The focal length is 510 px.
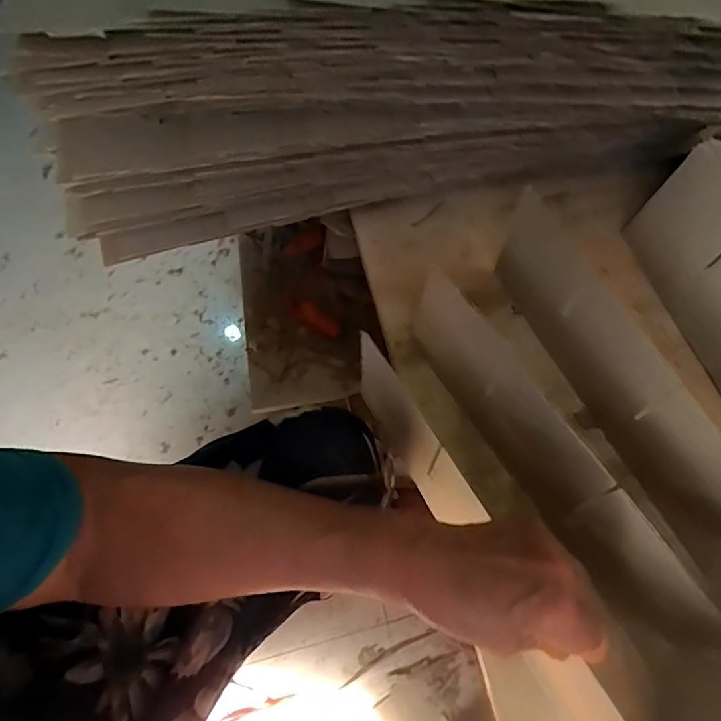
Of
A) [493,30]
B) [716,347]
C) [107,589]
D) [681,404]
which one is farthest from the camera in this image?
[716,347]

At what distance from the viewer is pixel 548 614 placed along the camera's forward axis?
248 mm

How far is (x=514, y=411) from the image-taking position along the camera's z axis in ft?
1.406

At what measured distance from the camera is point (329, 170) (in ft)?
1.779

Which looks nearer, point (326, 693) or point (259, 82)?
point (259, 82)

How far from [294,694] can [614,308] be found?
624mm

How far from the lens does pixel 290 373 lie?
2.098 ft

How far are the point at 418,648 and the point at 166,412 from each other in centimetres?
54.7

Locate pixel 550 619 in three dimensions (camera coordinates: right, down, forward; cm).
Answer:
(9.4, 12.7, 24.8)

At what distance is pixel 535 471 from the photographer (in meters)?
0.424

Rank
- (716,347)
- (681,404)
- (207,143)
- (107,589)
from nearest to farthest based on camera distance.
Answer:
(107,589) < (681,404) < (716,347) < (207,143)

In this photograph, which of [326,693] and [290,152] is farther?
[326,693]

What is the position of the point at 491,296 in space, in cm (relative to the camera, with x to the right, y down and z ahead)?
(14.5, -7.1, 55.7)

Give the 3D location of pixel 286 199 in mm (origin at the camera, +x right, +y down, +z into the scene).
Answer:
(-80, -174, 558)

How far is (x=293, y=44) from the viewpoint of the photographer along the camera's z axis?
0.459 metres

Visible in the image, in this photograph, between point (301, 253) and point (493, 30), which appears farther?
point (301, 253)

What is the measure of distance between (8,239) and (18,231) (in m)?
0.021

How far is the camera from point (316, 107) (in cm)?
49.7

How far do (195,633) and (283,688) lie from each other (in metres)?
0.439

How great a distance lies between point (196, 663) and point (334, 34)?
19.68 inches

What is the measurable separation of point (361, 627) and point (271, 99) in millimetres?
666

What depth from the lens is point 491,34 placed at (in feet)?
1.524

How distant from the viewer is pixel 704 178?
49.8 centimetres
